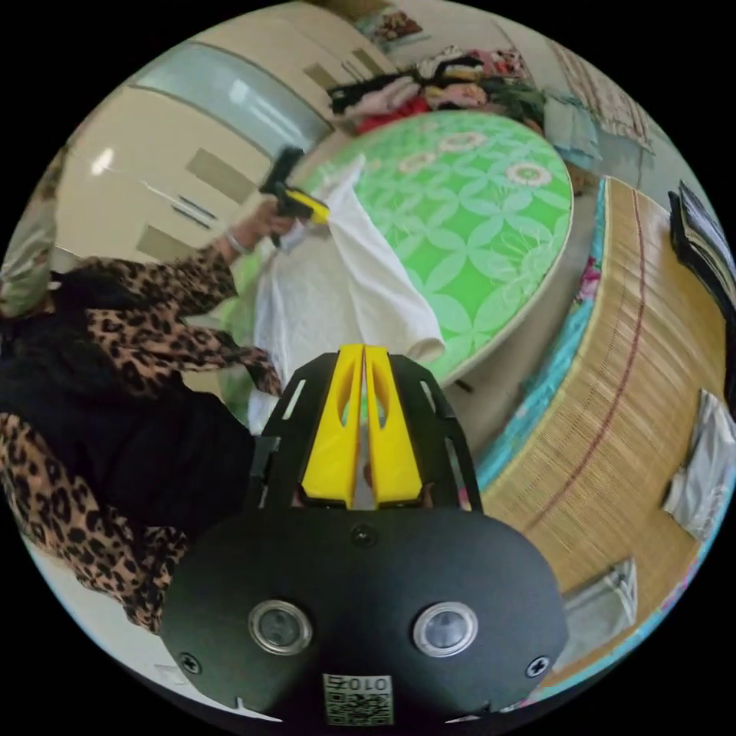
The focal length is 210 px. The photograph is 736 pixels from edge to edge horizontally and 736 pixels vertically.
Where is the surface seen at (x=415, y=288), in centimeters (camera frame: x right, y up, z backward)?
(6.3, 11.2, -26.0)

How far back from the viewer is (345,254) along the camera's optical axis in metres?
0.339

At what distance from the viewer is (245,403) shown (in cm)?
44.4

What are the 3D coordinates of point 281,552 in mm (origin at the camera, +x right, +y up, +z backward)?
(-21, -44, -40)

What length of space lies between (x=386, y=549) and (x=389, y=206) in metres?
0.471

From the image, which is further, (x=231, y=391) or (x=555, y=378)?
(x=231, y=391)

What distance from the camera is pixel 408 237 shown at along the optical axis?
289mm

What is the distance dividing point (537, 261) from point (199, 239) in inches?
57.67

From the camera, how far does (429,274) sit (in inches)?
9.93

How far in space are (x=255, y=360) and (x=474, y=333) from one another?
350 mm

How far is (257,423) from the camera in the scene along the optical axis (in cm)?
36.3

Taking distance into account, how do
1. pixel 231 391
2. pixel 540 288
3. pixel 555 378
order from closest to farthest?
pixel 540 288, pixel 555 378, pixel 231 391

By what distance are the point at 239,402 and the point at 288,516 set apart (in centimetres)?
51.0

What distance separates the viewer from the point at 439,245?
0.254 m

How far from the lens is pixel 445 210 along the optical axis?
0.262 m

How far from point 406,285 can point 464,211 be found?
0.162 m

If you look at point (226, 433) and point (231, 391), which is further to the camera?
point (231, 391)

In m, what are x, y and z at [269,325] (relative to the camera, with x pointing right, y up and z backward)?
(-0.222, 0.113, -0.448)

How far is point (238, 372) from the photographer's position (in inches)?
20.06

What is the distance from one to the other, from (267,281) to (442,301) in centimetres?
50.6

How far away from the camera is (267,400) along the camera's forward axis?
14.27 inches

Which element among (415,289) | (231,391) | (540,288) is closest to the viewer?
(540,288)

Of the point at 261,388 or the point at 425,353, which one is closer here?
the point at 425,353
